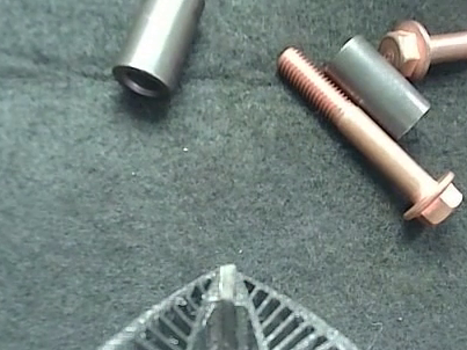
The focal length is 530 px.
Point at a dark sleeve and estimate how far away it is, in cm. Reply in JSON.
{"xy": [158, 33], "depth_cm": 14.9}
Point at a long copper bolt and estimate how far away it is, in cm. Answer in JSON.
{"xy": [367, 137], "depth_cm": 16.4}
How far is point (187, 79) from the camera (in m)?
0.17
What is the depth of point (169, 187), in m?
0.16
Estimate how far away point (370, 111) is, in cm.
16.7
